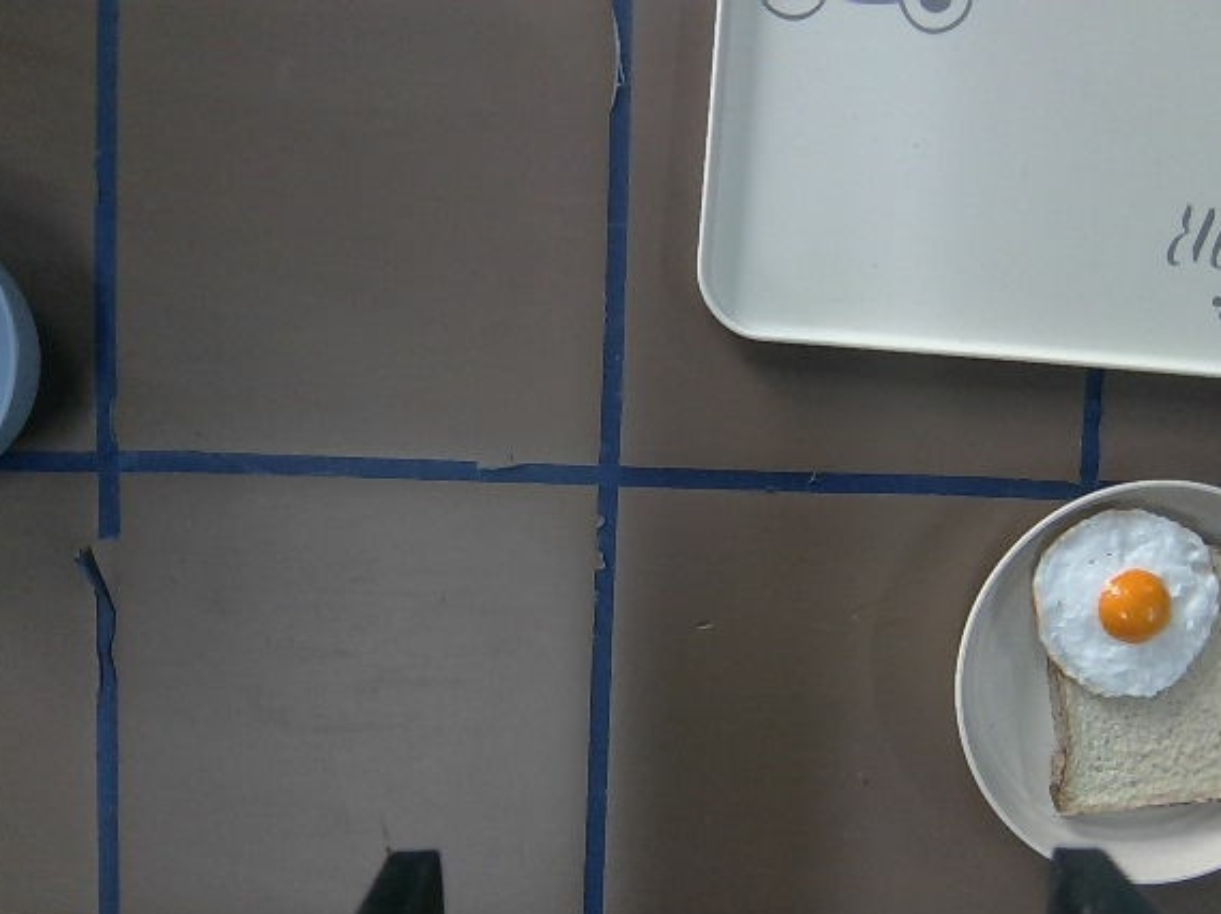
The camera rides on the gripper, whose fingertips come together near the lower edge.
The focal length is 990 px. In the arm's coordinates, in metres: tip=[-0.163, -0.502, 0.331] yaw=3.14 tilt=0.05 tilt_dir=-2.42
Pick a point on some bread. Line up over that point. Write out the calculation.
Bread: at (1181, 745)
Going straight down, the gripper lands at: (658, 586)
Gap right in the picture ~ 0.259 m
Gap up in the picture ~ -0.082 m
Picture right, in the arm's axes = (cos(yaw), sin(yaw)) = (cos(3.14), sin(3.14)) = (-1.000, 0.002)
Picture up, in the arm's axes = (-sin(yaw), cos(yaw)) = (-0.002, -1.000)
Move = gap right * picture right + gap up * picture up = 0.259 * (-1.000, 0.002) + (-0.082) * (-0.002, -1.000) = (-0.259, 0.083) m
Target = tip + move = (-0.163, -0.502) + (-0.259, 0.083) = (-0.422, -0.419) m
Length of the move = sqrt((-0.259)**2 + 0.083**2) = 0.272 m
Lined up before the move (within 0.02 m)? 0.272 >= 0.02, so no
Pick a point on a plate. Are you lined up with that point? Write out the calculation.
Plate: at (1177, 842)
Going straight down, the gripper lands at: (658, 586)
Gap right in the picture ~ 0.260 m
Gap up in the picture ~ -0.133 m
Picture right, in the arm's axes = (cos(yaw), sin(yaw)) = (cos(3.14), sin(3.14)) = (-1.000, 0.002)
Picture up, in the arm's axes = (-sin(yaw), cos(yaw)) = (-0.002, -1.000)
Move = gap right * picture right + gap up * picture up = 0.260 * (-1.000, 0.002) + (-0.133) * (-0.002, -1.000) = (-0.260, 0.134) m
Target = tip + move = (-0.163, -0.502) + (-0.260, 0.134) = (-0.423, -0.368) m
Length of the move = sqrt((-0.260)**2 + 0.134**2) = 0.292 m
Lined up (within 0.02 m)? 0.292 >= 0.02, so no
